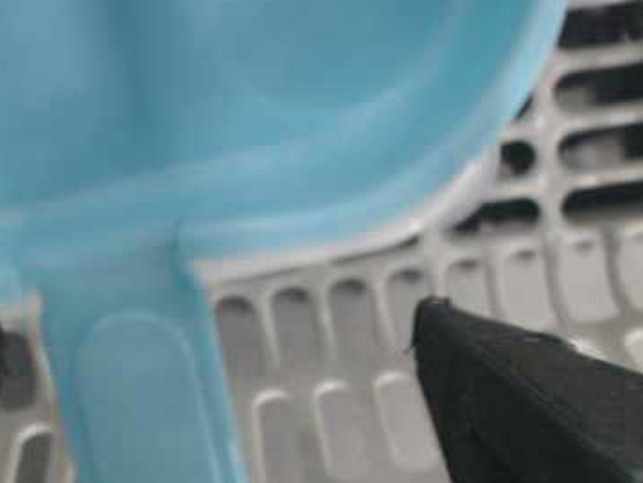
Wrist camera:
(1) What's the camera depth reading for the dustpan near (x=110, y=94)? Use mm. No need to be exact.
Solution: 178
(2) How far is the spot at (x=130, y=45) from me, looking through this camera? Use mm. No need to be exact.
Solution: 178
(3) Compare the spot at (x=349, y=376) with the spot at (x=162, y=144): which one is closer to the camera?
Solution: spot at (x=162, y=144)
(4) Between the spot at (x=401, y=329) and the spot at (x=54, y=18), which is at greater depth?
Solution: spot at (x=401, y=329)
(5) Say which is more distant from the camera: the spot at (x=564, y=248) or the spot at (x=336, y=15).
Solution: spot at (x=564, y=248)
